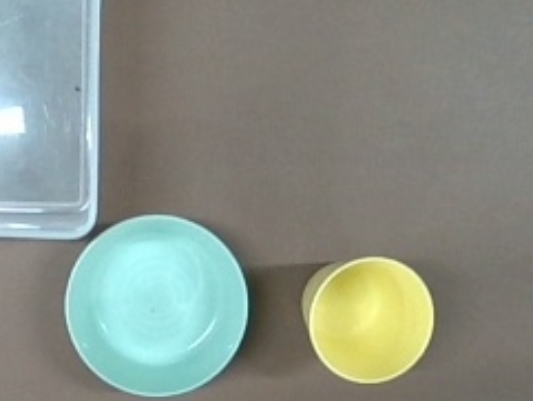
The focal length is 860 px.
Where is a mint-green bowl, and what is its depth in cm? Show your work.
Pixel: (155, 300)
Opposite edges: (65, 305), (246, 305)
Apparent size = 246 - 65 = 181 px
Physical size ≈ 12.3 cm
Depth = focal length · physical size / apparent size = 860 · 12.3 / 181 = 58.4 cm
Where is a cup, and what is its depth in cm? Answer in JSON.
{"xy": [366, 306], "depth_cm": 60.0}
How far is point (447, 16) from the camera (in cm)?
57.1
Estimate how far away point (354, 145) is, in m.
0.586
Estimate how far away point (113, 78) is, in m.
0.580
